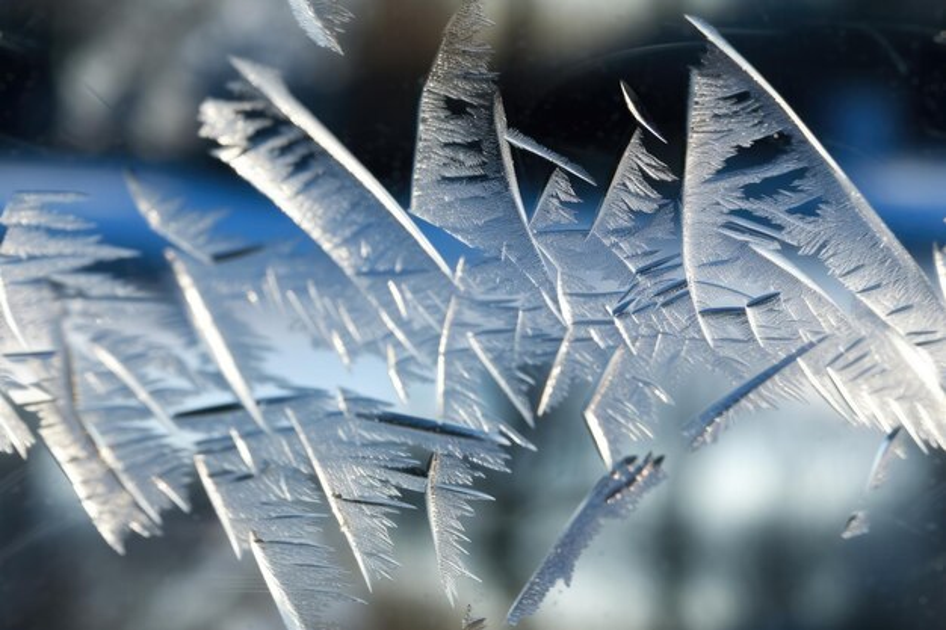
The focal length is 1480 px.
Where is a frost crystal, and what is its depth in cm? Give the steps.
Pixel: (588, 526)
Opposite edges: (508, 621), (650, 457)
Size in pixels = √((650 - 508)² + (621 - 457)²) = 217 px
Real size ≈ 1.4 cm
Depth = focal length · real size / size in pixels = 1480 · 1.4 / 217 = 9.5 cm
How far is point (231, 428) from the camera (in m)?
0.093
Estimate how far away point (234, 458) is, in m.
0.094
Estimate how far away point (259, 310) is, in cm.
9.1
